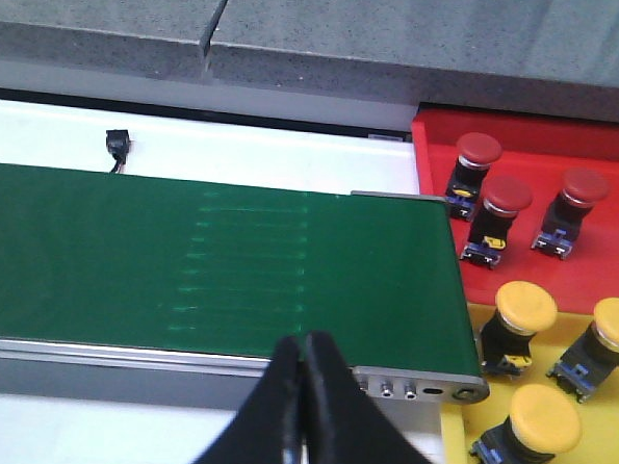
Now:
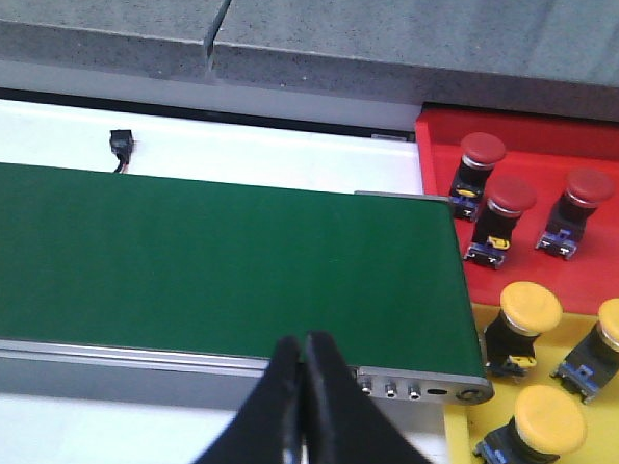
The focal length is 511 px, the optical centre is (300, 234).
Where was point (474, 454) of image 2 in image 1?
[470, 453]
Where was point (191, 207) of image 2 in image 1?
[188, 207]
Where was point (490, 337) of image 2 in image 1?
[486, 337]
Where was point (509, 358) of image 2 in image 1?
[505, 357]
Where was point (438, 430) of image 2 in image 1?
[434, 429]
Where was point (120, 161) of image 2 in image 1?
[116, 161]
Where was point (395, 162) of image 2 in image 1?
[392, 162]
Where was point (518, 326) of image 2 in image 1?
[514, 325]
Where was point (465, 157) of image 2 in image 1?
[461, 157]
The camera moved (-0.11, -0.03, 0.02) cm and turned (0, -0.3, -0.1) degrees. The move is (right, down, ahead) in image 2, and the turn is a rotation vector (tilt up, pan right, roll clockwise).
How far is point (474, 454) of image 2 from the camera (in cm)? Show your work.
In image 1: (470, 453)
Lens distortion: small
Without the rotation = (470, 453) rotated by (0, 0.3, 0.1) degrees = (473, 454)
Shift in x = 473 − 474 = -1 px, too small to triangulate
Depth ≈ 33.2 cm
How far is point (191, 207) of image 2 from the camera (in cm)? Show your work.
In image 1: (188, 207)
Lens distortion: small
Without the rotation = (188, 207) rotated by (0, 0.3, 0.1) degrees = (191, 207)
Shift in x = 191 − 191 = 0 px, too small to triangulate
Depth ≈ 37.8 cm
